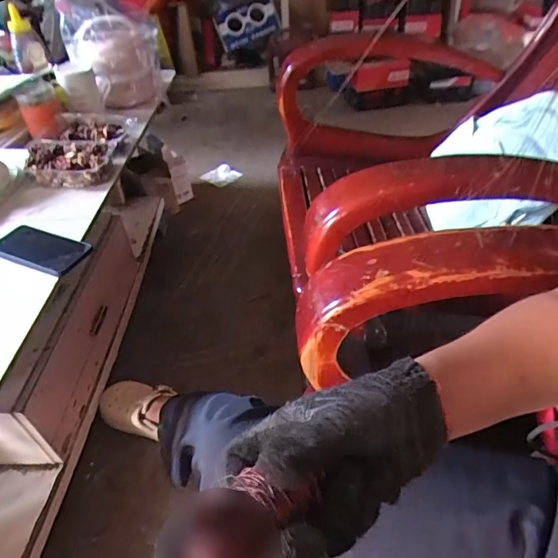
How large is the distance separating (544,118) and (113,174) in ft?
2.913

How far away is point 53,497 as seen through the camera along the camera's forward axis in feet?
2.443

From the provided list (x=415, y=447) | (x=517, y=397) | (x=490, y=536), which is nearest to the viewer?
(x=415, y=447)

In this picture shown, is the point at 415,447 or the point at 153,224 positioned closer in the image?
the point at 415,447

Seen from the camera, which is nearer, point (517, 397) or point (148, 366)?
point (517, 397)

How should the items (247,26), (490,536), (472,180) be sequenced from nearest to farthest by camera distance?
(490,536) → (472,180) → (247,26)

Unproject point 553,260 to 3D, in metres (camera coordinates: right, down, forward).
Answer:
(0.282, -0.019, 0.453)

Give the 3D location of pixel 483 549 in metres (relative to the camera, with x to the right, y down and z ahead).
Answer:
(0.193, 0.255, 0.416)

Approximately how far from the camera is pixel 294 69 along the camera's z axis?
0.923 metres

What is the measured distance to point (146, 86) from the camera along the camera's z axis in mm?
1046

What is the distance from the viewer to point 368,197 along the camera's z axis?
1.852 ft

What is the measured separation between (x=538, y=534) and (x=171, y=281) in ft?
3.214

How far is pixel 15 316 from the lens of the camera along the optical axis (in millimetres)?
629

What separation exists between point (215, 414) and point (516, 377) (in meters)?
0.347

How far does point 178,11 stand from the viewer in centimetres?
168.5

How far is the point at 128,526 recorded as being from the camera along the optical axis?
0.787 meters

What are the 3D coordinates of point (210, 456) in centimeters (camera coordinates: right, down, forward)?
(-7.7, 20.1, 49.6)

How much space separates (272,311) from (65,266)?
0.609 m

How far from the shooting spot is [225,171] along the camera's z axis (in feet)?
4.944

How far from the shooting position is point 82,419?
0.843 metres

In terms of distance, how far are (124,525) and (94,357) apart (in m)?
0.317

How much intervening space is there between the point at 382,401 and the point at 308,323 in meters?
0.257

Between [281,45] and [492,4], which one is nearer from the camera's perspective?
[281,45]
